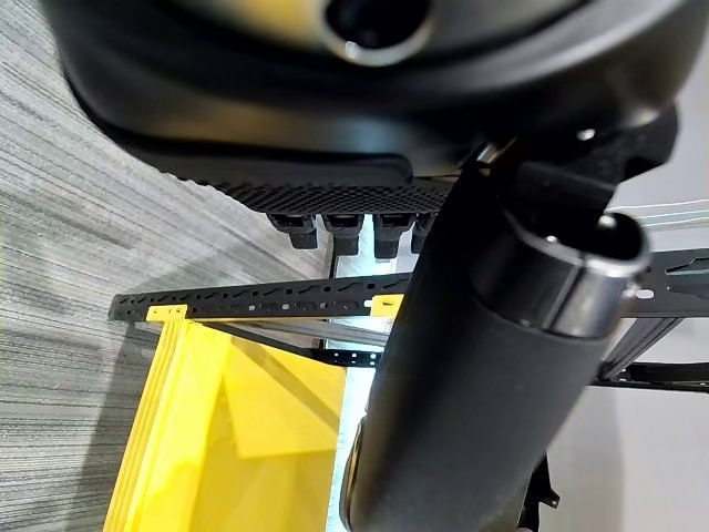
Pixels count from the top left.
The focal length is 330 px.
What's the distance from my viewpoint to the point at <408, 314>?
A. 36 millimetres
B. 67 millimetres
B
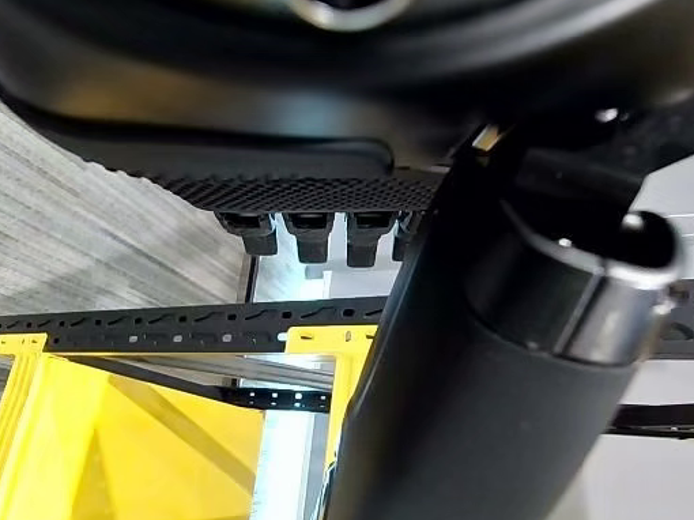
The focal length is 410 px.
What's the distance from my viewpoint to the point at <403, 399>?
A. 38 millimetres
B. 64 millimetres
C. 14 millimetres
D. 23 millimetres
B
